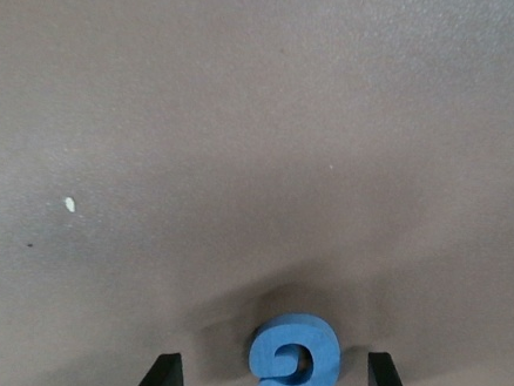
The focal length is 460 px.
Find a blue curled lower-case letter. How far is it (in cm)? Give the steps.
Position in the image: (296, 359)
Opposite edges: (248, 359), (340, 359)
Apparent size = 340 - 248 = 92 px
Real size ~ 3.2 cm
Depth = focal length * real size / apparent size = 460 * 3.2 / 92 = 16.0 cm
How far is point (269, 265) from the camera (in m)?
0.15
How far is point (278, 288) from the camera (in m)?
0.16
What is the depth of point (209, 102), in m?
0.14
